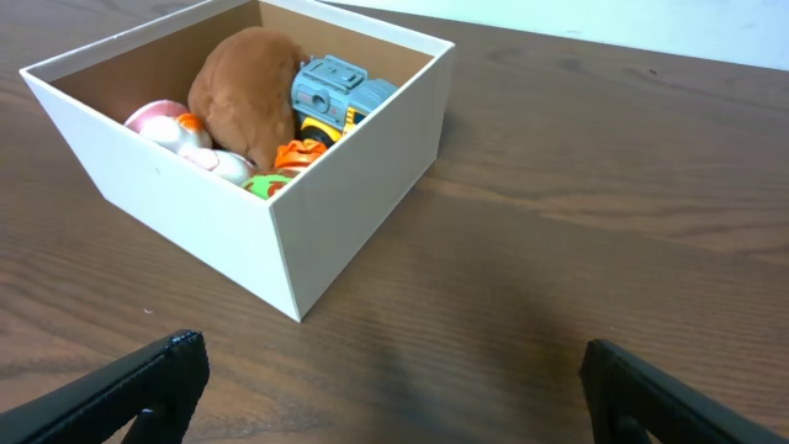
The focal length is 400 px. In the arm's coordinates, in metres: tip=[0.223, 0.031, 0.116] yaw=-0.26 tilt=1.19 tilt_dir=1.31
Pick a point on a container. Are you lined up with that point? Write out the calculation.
Container: pixel (347, 199)
Spot straight below the gripper: below the image
Gap right in the image: about -0.024 m
Gap up in the image: about 0.123 m
Image right, in the arm's axes = (cos(yaw), sin(yaw)) = (cos(-0.26), sin(-0.26)) = (0.966, -0.257)
Image up, in the arm's axes = (-sin(yaw), cos(yaw)) = (0.257, 0.966)
Move = gap right * image right + gap up * image up = -0.024 * (0.966, -0.257) + 0.123 * (0.257, 0.966) = (0.008, 0.125) m
New position = tip + move = (0.223, 0.031) + (0.008, 0.125) = (0.231, 0.156) m
Distance to move = sqrt(0.008^2 + 0.125^2) = 0.125 m
Lined up (within 0.02 m)? 0.125 >= 0.02, so no
